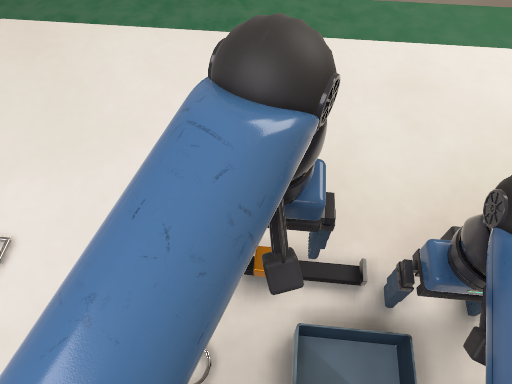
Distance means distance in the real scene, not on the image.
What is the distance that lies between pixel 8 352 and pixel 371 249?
48.8cm

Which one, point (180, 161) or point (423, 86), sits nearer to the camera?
point (180, 161)

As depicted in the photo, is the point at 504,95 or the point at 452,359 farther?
the point at 504,95

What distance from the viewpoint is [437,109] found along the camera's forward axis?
0.68m

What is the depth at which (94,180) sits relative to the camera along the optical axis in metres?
0.60

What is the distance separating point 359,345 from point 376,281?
0.09 meters

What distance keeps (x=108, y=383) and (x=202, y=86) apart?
146 mm

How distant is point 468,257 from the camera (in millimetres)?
344

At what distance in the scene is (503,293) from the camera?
0.28m

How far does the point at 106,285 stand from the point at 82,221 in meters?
0.46

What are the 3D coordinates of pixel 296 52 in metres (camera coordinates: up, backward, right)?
(0.072, -0.195, 0.021)

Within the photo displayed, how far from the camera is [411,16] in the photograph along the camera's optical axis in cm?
83.9

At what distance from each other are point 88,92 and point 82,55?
11.3 cm

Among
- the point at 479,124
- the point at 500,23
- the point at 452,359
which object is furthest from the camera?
the point at 500,23

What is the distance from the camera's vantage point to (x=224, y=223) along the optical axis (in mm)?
169

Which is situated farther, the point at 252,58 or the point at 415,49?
the point at 415,49

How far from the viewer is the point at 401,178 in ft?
1.98

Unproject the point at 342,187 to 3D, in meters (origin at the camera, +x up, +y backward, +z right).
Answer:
(0.007, -0.594, 0.136)

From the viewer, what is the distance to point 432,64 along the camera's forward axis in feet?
2.46

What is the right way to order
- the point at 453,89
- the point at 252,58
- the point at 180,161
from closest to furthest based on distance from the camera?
the point at 180,161 → the point at 252,58 → the point at 453,89

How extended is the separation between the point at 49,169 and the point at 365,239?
0.51 metres

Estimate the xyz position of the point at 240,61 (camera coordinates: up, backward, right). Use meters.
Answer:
(0.068, -0.199, -0.008)

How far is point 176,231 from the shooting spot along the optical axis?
0.16m
